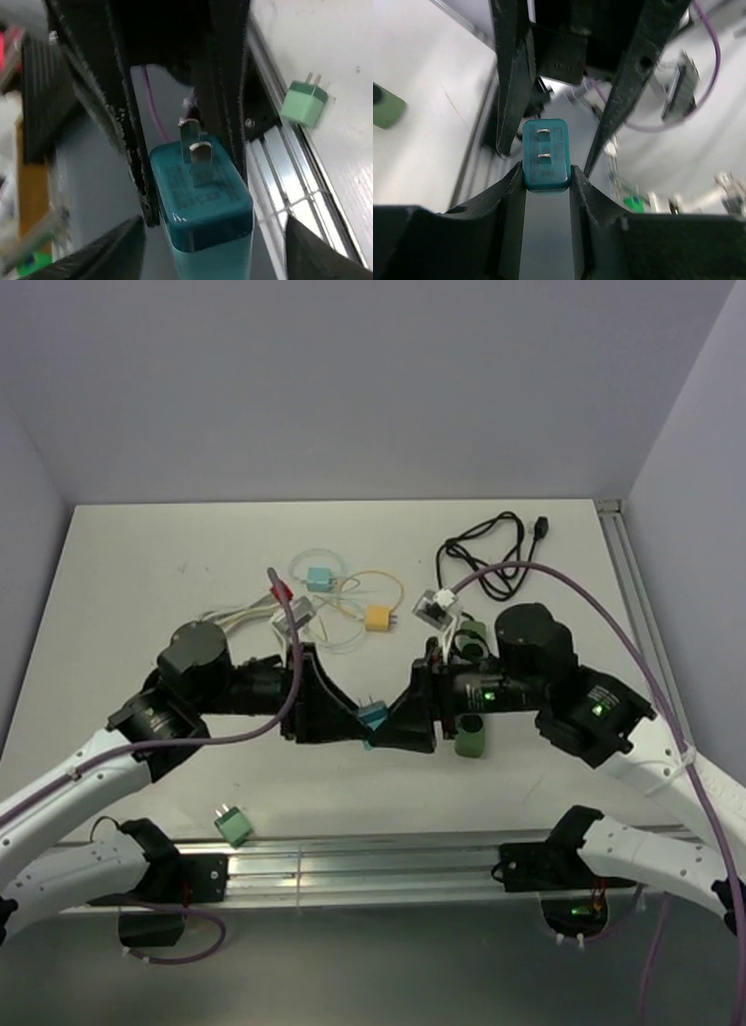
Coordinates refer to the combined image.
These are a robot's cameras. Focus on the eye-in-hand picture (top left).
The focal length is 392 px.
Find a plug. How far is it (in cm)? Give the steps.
Pixel: (202, 217)
Edge pixels: (163, 216), (251, 197)
Apparent size = sqrt((251 - 163)**2 + (216 - 197)**2) = 90 px
True size ~ 2.7 cm
Depth = focal length * true size / apparent size = 392 * 2.7 / 90 = 11.8 cm
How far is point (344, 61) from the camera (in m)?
0.453
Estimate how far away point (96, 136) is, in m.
0.793
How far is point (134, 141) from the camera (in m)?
0.132
